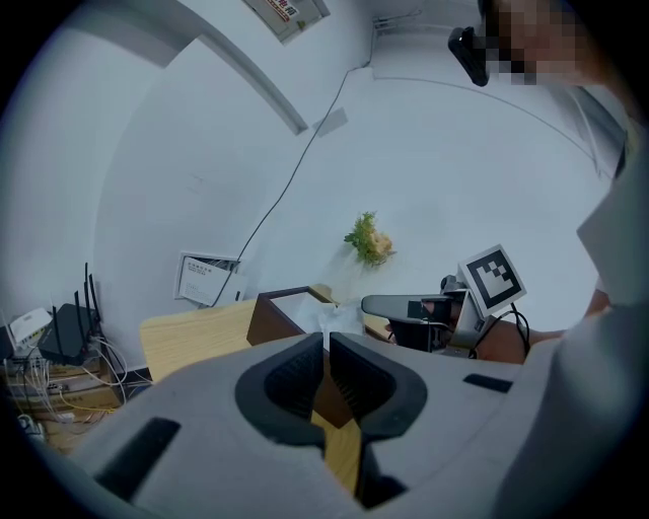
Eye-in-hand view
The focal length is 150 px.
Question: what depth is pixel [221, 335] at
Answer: around 214 millimetres

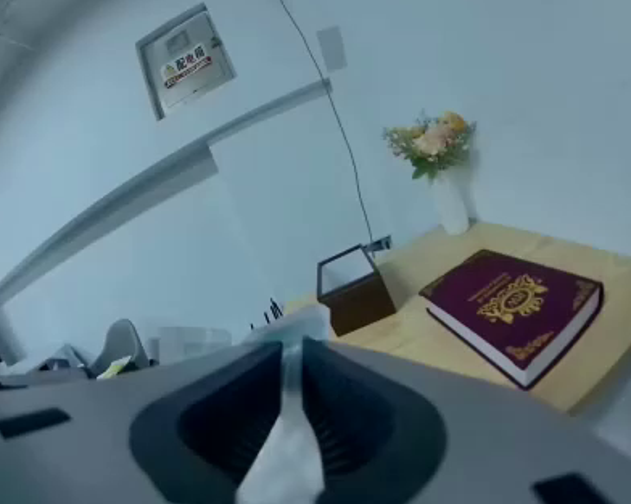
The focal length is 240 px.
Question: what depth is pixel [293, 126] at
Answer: around 1047 millimetres

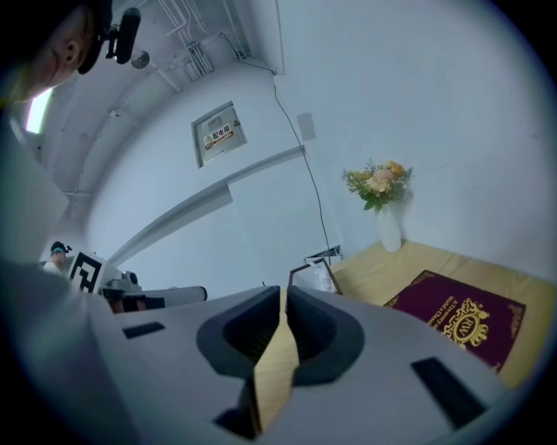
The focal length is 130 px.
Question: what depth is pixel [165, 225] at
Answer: around 1172 millimetres

